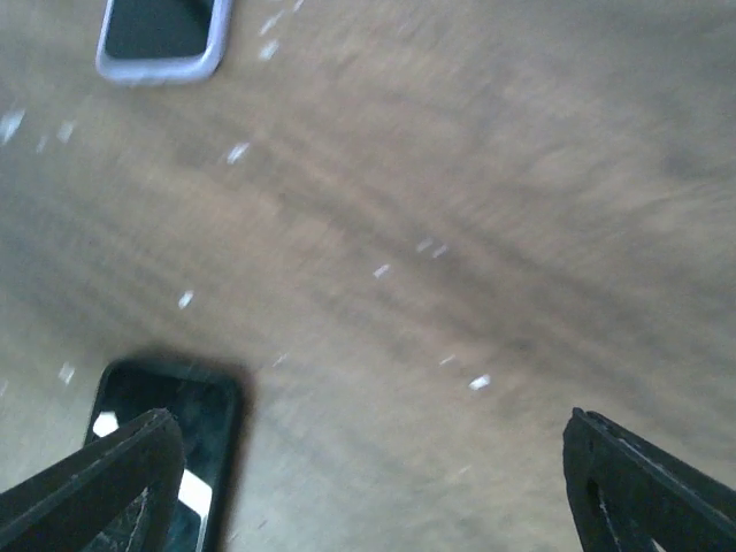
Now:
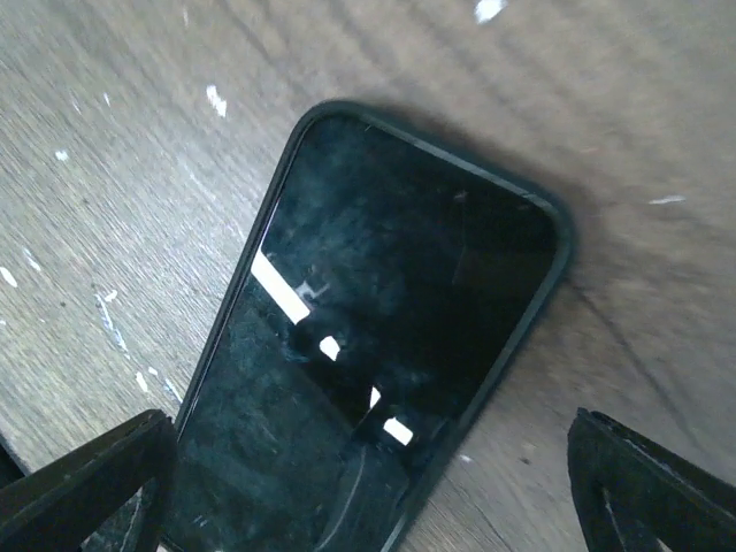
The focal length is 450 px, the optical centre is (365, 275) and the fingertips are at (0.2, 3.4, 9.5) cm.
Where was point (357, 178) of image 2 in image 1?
[132, 392]
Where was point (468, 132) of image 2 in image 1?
[187, 356]
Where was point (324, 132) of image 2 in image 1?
[115, 377]
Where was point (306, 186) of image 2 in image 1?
[110, 405]
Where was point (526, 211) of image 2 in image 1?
[210, 386]
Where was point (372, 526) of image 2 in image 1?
out of view
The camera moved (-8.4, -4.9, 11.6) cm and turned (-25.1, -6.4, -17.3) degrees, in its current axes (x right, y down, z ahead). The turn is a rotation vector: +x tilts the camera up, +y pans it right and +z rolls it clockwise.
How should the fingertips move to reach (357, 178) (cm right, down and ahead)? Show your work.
In image 1: (132, 392)
Lens distortion: small
Without the rotation = (132, 392) rotated by (25.1, 6.4, 17.3) degrees = (196, 128)
Disparity in x = 196 − 357 = -161 px
Pixels from centre = 196 − 365 = -169 px
Depth = (focal length × move right − pixels from centre × move ahead) ÷ disparity = (450 × (-8.4) − (-169) × 11.6) ÷ (-161) = (-3780 − (-1960.4)) ÷ (-161) = -1819.6 ÷ (-161) = 11.3 cm
Right of the camera = (x − centre x) × depth ÷ focal length = (357 − 365) × 11.3 ÷ 450 = -0.2 cm
Down from the camera = (y − centre y) × depth ÷ focal length = (178 − 275) × 11.3 ÷ 450 = -2.4 cm
From the fingertips = (right, down, depth) − fingertips = (-0.2, -2.4, 11.3) − (0.2, 3.4, 9.5) = (-0.4, -5.8, 1.8) cm
Between the fingers? no
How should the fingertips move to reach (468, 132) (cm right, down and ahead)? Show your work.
In image 1: (187, 356)
Lens distortion: small
Without the rotation = (187, 356) rotated by (25.1, 6.4, 17.3) degrees = (251, 108)
Disparity in x = 251 − 468 = -217 px
Pixels from centre = 251 − 365 = -114 px
Depth = (focal length × move right − pixels from centre × move ahead) ÷ disparity = (450 × (-8.4) − (-114) × 11.6) ÷ (-217) = (-3780 − (-1322.4)) ÷ (-217) = -2457.6 ÷ (-217) = 11.3 cm
Right of the camera = (x − centre x) × depth ÷ focal length = (468 − 365) × 11.3 ÷ 450 = 2.6 cm
Down from the camera = (y − centre y) × depth ÷ focal length = (132 − 275) × 11.3 ÷ 450 = -3.6 cm
From the fingertips = (right, down, depth) − fingertips = (2.6, -3.6, 11.3) − (0.2, 3.4, 9.5) = (2.4, -7.0, 1.8) cm
Between the fingers? no
